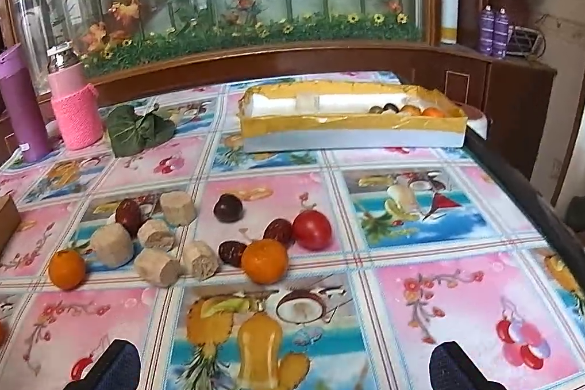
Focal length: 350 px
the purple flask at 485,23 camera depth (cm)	108
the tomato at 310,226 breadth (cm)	3
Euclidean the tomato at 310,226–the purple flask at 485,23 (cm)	145
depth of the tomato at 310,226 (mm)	271
